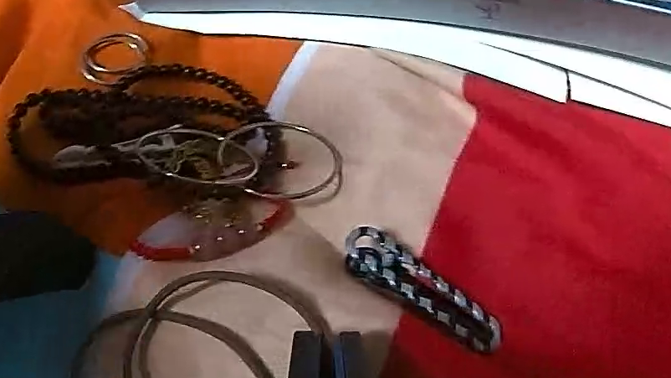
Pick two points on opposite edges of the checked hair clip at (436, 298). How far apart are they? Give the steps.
Physical span ≈ 5.9 cm
Opposite edges: (345, 238), (500, 341)
Span in pixels = √((500 − 345)² + (341 − 238)²) = 186 px
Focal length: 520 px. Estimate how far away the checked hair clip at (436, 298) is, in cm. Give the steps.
Depth = focal length × physical span / span in pixels = 520 × 5.9 / 186 = 16.5 cm
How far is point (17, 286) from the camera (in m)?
0.123
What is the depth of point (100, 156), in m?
0.166
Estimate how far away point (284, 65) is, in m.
0.219
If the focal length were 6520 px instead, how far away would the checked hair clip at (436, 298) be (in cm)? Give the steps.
Depth = focal length × physical span / span in pixels = 6520 × 5.9 / 186 = 206.8 cm
